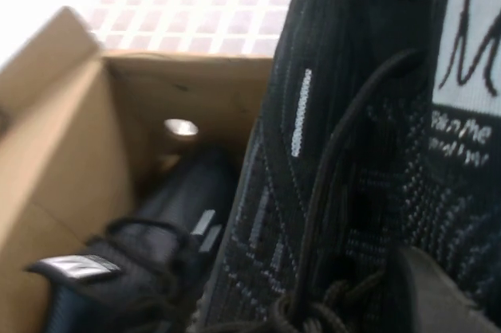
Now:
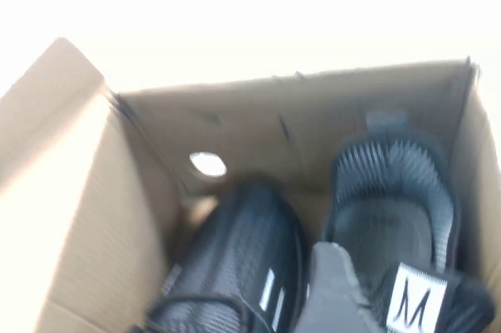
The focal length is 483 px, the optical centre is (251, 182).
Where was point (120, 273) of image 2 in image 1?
[92, 198]
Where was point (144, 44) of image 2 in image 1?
[151, 26]
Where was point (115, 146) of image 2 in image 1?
[101, 98]
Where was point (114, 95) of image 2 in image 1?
[104, 59]
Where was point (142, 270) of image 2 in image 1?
[112, 202]
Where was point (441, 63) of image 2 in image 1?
hidden
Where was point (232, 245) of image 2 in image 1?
[184, 188]
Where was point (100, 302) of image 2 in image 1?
[73, 215]
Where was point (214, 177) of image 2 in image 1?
[183, 137]
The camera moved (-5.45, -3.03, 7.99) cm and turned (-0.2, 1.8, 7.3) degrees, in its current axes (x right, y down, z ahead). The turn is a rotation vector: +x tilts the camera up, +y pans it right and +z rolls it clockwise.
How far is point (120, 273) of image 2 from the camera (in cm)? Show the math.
In image 1: (92, 198)
Lens distortion: small
With the camera's turn undone = (92, 198) rotated by (0.2, -1.8, -7.3) degrees = (78, 218)
Disparity in y = 218 − 273 = -55 px
Pixels from centre = 218 − 182 = 36 px
Depth = (focal length × move down − pixels from centre × move ahead) ÷ disparity = (483 × (-3.03) − 36 × 7.99) ÷ (-55) = (-1463.49 − 287.64) ÷ (-55) = -1751.13 ÷ (-55) = 31.8 cm
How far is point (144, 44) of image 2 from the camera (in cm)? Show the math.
In image 1: (151, 26)
Lens distortion: small
With the camera's turn undone = (151, 26) rotated by (0.2, -1.8, -7.3) degrees = (116, 38)
Disparity in x = 116 − 144 = -28 px
Pixels from centre = 116 − 251 = -135 px
Depth = (focal length × move right − pixels from centre × move ahead) ÷ disparity = (483 × (-5.45) − (-135) × 7.99) ÷ (-28) = (-2632.35 − (-1078.65)) ÷ (-28) = -1553.7 ÷ (-28) = 55.5 cm
